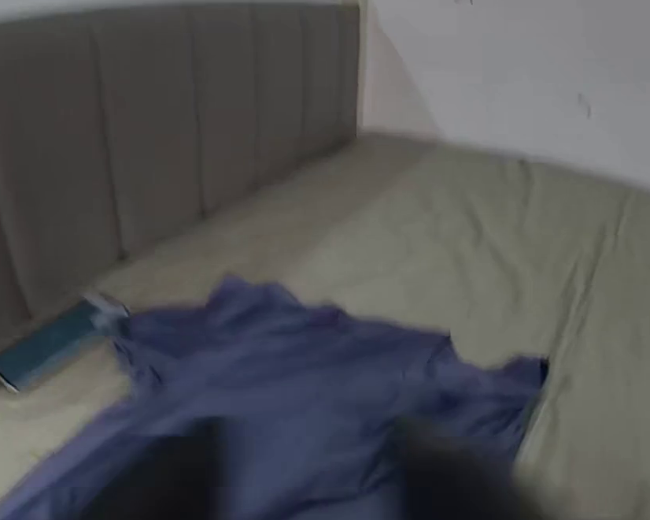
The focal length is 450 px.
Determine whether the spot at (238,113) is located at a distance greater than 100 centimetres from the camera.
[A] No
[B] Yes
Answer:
A
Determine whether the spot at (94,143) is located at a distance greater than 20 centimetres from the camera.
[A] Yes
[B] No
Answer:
A
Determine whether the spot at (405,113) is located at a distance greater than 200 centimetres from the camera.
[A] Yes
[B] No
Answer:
B
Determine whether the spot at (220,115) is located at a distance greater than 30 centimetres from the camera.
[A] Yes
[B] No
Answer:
A
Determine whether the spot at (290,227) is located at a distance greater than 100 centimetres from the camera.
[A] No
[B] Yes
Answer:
A
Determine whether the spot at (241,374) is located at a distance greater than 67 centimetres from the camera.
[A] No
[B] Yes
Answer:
A
